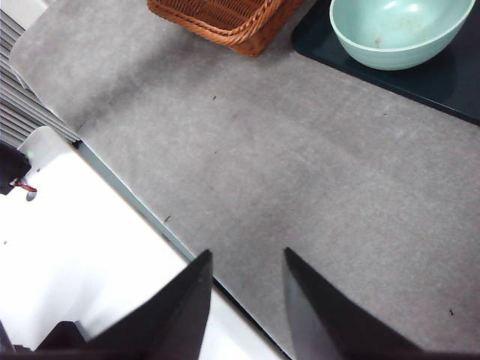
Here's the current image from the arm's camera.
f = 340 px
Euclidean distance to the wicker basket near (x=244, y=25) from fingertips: 297 millimeters
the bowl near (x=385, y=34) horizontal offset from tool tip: right by 147 millimeters
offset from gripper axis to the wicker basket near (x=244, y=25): left by 2 millimeters and up by 93 millimeters
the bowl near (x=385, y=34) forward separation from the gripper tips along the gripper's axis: 284 millimeters
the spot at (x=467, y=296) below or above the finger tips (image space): below
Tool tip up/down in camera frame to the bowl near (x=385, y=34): up
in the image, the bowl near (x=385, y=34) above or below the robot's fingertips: above
